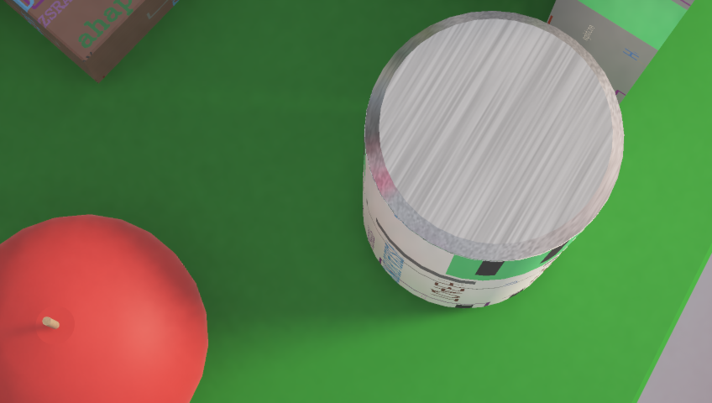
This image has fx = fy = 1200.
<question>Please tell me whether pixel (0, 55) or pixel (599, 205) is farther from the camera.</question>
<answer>Pixel (0, 55)</answer>
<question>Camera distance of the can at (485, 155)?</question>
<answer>33.6 centimetres</answer>
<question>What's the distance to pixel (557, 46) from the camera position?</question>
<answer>34.3 centimetres</answer>
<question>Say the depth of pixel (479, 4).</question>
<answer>46.3 centimetres</answer>
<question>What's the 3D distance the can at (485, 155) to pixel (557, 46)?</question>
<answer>3.9 centimetres</answer>
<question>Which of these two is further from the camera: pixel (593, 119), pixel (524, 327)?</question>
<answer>Pixel (524, 327)</answer>
